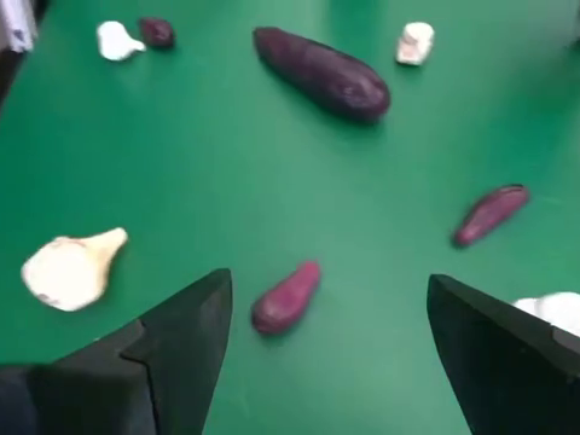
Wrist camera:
Depth estimate for the garlic bulb at pixel 67,270, please.
Answer: Around 233 millimetres.
By how much, and which way, is the garlic bulb at pixel 67,270 off to the side of the gripper?
Answer: Just about 149 millimetres left.
